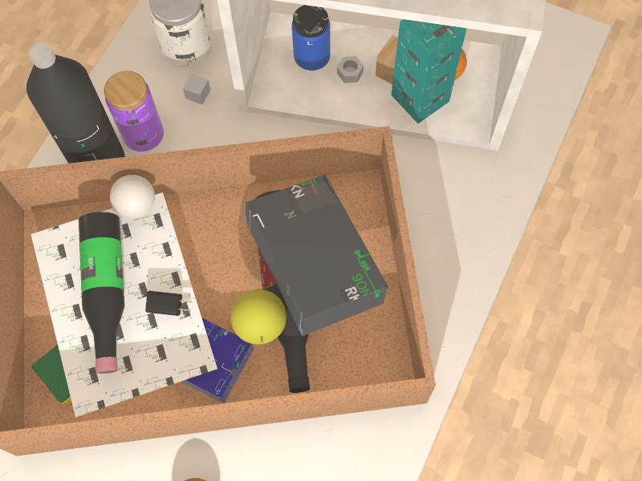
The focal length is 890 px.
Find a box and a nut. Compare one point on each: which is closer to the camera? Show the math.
Box: pixel (314, 254), depth: about 123.5 cm
Nut: pixel (351, 63), depth: about 149.0 cm
Comparison: 123.5 < 149.0
Closer to the camera: box
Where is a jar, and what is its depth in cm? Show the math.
Pixel: (311, 37)
Opposite edges: (292, 38), (330, 36)
Span in the image = sqrt((330 - 292)^2 + (38 - 36)^2) = 38 px
True span: about 6.1 cm
Depth = focal length * true span / span in the image = 890 * 6.1 / 38 = 142.9 cm
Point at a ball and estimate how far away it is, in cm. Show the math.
Pixel: (132, 196)
Opposite edges: (110, 196), (154, 196)
Span in the image = 154 - 110 = 44 px
True span: about 6.4 cm
Depth = focal length * true span / span in the image = 890 * 6.4 / 44 = 129.5 cm
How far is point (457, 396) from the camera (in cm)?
194.0
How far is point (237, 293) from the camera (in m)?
1.364
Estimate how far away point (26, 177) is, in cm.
131.9
